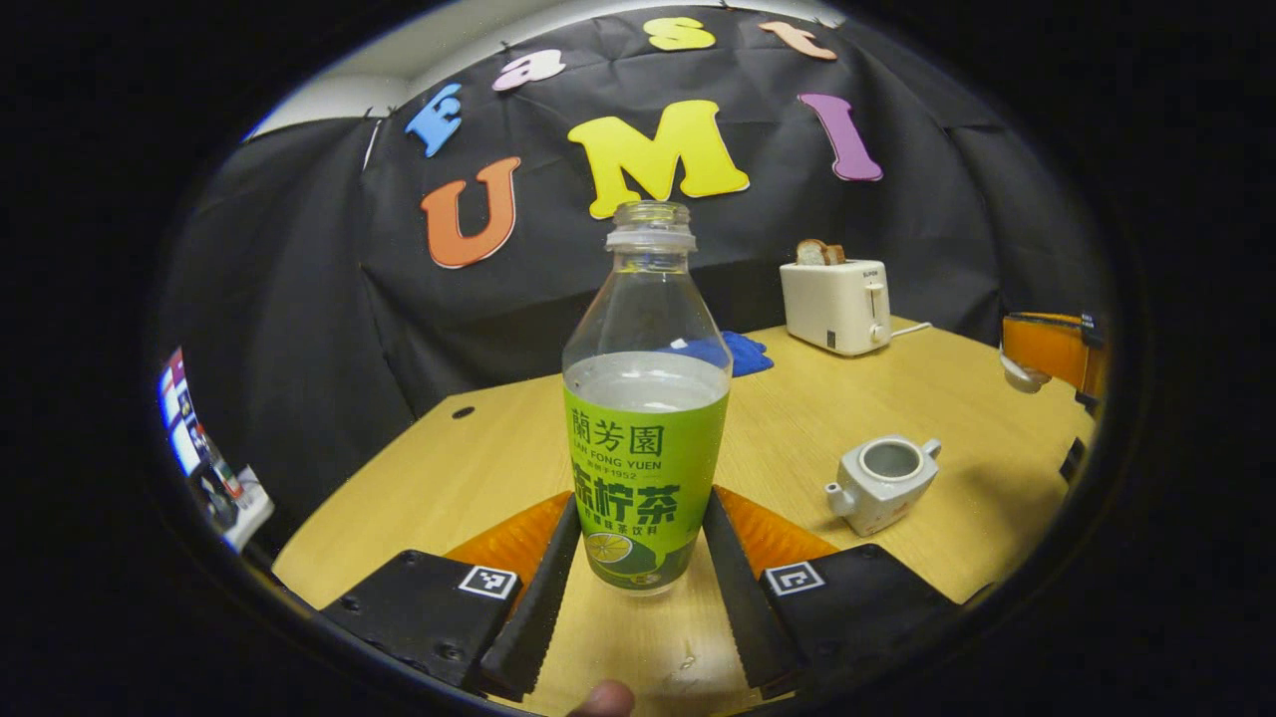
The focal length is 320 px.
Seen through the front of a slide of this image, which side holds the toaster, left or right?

Right

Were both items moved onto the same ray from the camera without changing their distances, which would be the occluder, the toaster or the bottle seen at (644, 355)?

The bottle

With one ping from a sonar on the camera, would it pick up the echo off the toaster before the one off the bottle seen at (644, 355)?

No

